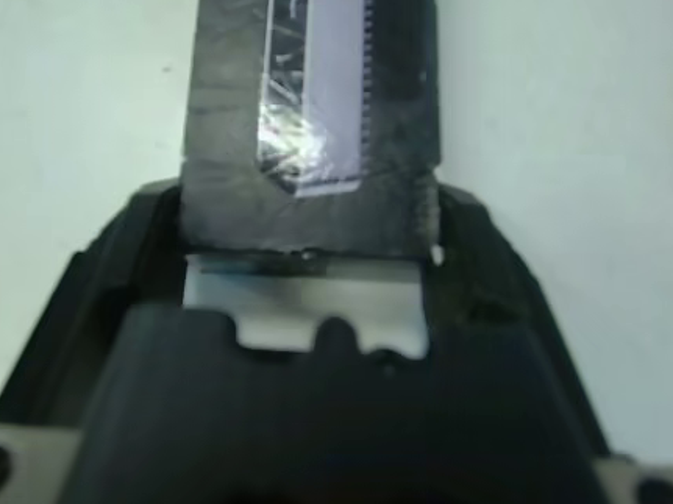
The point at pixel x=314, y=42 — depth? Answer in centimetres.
9.9 cm

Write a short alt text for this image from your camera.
A black robot gripper by a dark, flat-sided object with a shiny, pale strip on it, over a whitish surface.

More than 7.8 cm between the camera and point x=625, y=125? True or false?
true

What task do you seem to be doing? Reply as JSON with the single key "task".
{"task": "gripping or handling a dark, flat-sided object"}

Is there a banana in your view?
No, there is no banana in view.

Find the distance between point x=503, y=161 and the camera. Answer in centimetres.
13.0 cm

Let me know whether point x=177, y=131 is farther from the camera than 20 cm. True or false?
false

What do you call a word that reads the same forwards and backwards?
A word that reads the same in both directions is called a palindrome.

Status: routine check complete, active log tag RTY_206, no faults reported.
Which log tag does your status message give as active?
RTY_206

